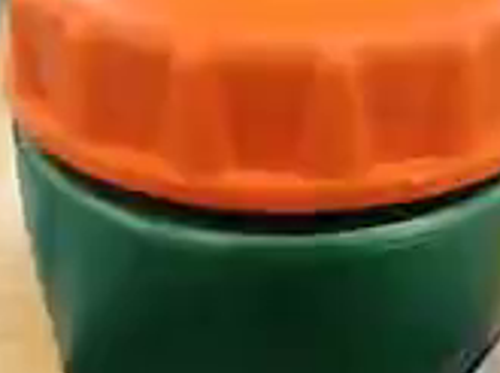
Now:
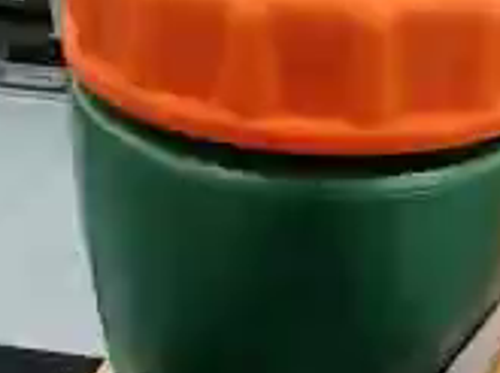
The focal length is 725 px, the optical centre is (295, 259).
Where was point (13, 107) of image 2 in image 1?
out of view
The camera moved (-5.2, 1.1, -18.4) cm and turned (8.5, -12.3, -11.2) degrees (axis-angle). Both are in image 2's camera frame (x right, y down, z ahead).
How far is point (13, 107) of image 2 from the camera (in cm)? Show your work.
Match in image 1: out of view, so can't triangulate
Depth ≈ 290.5 cm
